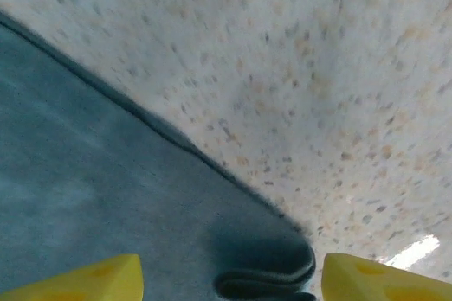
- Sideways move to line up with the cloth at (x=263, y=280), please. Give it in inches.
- 0.5 inches to the right
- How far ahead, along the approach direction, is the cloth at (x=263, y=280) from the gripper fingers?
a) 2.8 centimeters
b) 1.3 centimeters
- a) 2.8 centimeters
